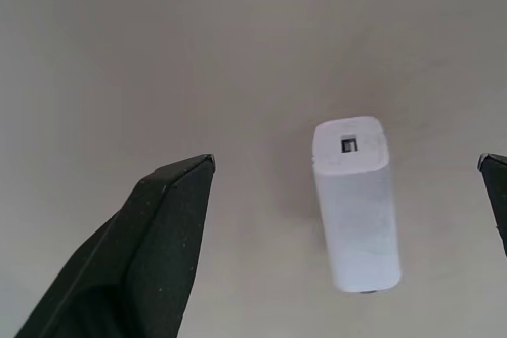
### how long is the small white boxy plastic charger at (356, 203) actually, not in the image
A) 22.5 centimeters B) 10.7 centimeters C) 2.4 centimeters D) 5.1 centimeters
D

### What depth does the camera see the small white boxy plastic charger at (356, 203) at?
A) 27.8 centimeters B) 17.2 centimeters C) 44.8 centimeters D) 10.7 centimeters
D

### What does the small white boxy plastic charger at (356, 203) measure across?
2.0 centimeters

